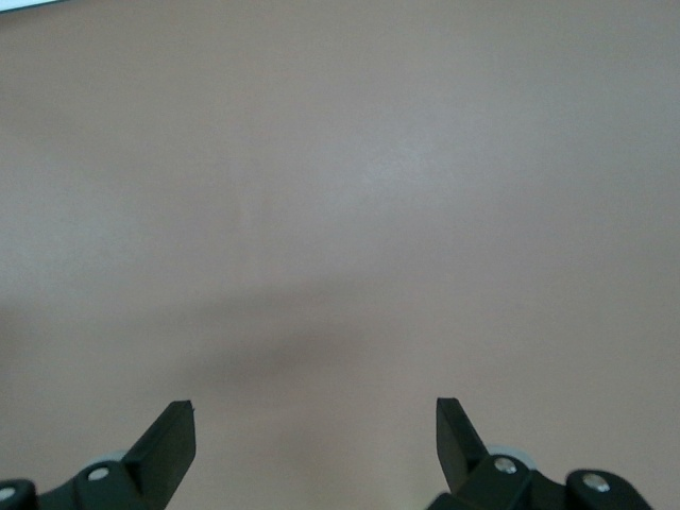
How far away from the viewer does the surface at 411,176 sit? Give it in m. Around 0.620 m.
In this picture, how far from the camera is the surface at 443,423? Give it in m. Around 0.138 m.
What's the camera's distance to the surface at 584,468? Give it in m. Around 0.665 m.
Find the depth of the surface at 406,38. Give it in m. Around 0.596 m.
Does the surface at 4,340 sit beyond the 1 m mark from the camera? No.
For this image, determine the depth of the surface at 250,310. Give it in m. Around 0.648 m.
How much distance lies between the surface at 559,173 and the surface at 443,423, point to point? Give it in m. Around 0.586 m.
